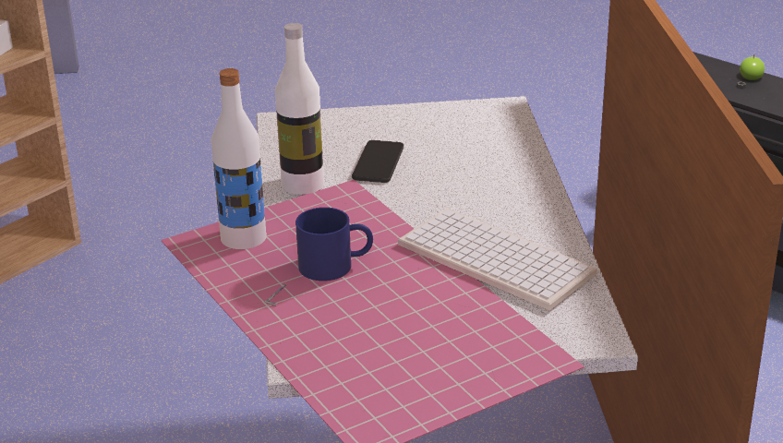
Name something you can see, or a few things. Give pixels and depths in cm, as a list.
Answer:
- mug (327, 243): 210.1 cm
- keyboard (498, 258): 215.1 cm

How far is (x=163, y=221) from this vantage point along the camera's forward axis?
3.659 m

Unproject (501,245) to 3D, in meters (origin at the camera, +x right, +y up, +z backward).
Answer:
(0.178, -0.040, -2.186)

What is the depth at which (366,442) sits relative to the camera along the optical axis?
70.94 inches

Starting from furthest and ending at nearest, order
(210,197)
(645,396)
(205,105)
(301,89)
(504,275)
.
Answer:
(205,105) > (210,197) > (645,396) > (301,89) > (504,275)

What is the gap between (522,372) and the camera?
6.319 ft

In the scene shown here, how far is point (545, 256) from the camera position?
215.8 cm

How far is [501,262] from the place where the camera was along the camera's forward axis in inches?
84.51

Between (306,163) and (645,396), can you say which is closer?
(306,163)

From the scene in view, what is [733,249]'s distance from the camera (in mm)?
2000

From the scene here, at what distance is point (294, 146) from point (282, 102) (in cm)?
8.1

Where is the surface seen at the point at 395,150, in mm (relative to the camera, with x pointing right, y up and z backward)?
(8, 130, -2488)

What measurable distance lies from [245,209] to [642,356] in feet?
2.801

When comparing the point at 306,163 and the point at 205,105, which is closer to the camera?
the point at 306,163

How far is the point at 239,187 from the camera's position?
85.13 inches

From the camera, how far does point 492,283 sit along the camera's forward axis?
2.111 m

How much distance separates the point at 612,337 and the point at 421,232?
1.280 feet

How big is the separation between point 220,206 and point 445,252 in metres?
0.373
